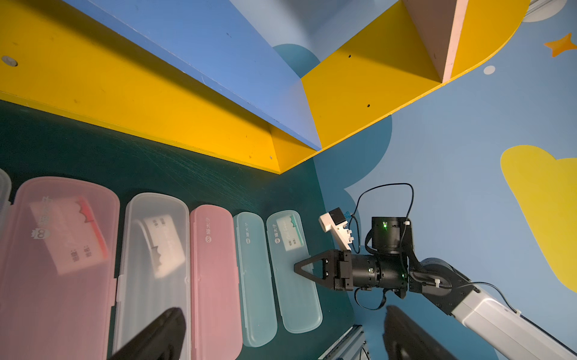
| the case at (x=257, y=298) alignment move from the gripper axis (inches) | 1.9 left and 8.8 down |
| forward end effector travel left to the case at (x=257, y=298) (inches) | 7.0 |
